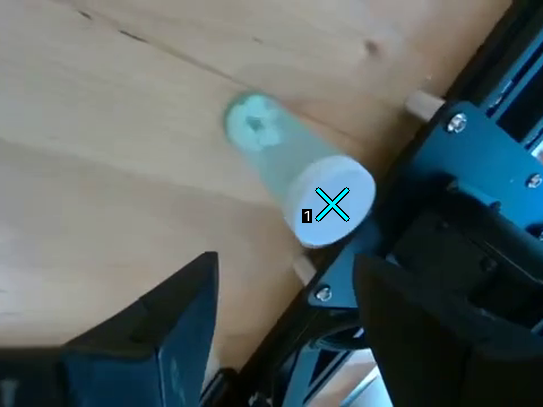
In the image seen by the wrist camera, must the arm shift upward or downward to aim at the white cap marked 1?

Camera frame says up.

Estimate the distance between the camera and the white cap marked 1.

I'd estimate 10.2 cm.

